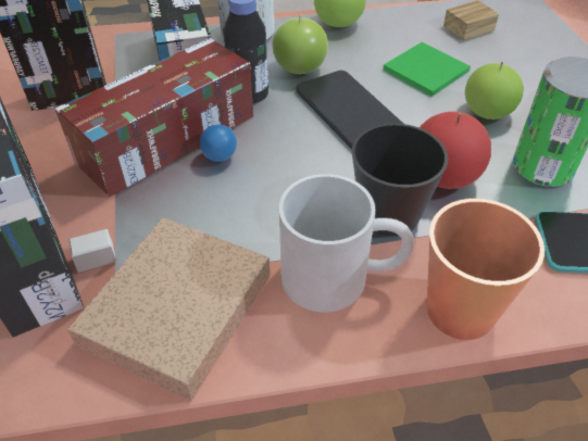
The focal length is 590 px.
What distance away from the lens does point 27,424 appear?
0.46 meters

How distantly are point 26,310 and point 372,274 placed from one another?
0.976 ft

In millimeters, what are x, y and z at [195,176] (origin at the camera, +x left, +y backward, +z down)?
(105, -637, -47)

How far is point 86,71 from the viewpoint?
0.69 metres

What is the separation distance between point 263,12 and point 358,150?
0.32m

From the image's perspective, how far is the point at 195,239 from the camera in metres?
0.54

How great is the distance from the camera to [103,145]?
0.57 meters

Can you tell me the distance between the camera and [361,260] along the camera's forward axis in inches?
19.16

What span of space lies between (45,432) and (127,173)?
26.2 centimetres

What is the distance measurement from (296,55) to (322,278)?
342 millimetres

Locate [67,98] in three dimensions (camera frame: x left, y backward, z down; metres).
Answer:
(0.269, -0.713, -0.146)

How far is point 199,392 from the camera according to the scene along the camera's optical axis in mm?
473

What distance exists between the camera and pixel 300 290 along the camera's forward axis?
50.8 cm

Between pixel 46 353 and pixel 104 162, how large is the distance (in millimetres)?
189

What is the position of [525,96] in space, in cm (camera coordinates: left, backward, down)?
(-28.9, -73.1, -15.5)

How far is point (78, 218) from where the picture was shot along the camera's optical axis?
598mm

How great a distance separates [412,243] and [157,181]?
28.5 cm

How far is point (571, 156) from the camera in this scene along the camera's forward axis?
0.59 metres
